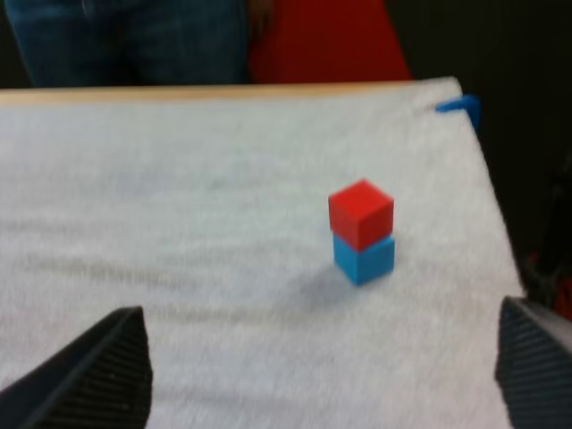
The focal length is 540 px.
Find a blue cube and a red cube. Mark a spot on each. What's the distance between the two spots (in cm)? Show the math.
Blue cube: pixel (365, 260), depth ≈ 45.7 cm
Red cube: pixel (359, 213), depth ≈ 43.4 cm
Difference across the image ≈ 4.0 cm
Depth difference = 45.7 - 43.4 = 2.3 cm
Distance = √(difference across the image² + depth difference²) = √(4.0² + 2.3²) = 4.6 cm
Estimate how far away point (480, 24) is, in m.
0.957
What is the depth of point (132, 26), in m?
0.794
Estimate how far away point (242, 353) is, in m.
0.429
